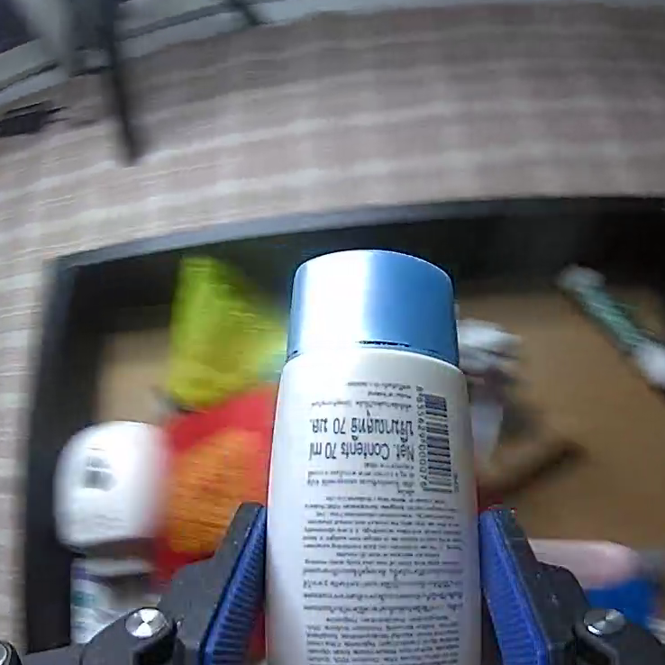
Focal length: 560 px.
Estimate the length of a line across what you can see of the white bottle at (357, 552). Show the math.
Physical size ~ 4.3 cm
Opposite edges: (268, 554), (477, 550)
Size in the image = sqrt((477 - 268)**2 + (554 - 550)**2) = 209 px
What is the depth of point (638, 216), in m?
0.27
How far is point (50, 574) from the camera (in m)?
0.23
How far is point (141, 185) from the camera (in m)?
0.34
